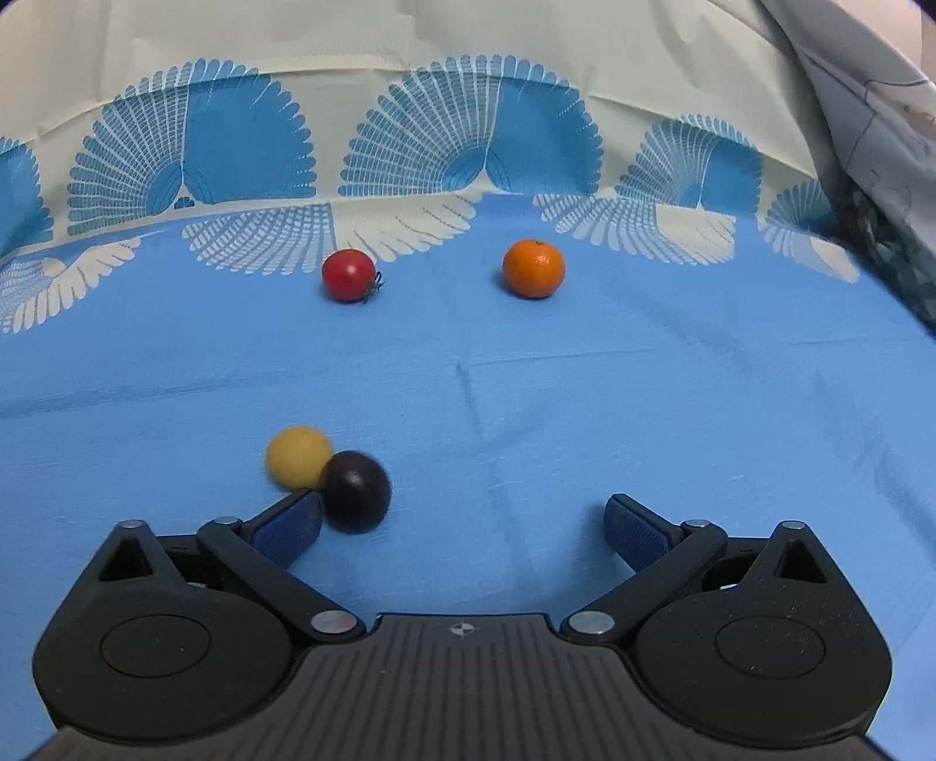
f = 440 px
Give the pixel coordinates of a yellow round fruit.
column 299, row 457
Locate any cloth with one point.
column 527, row 398
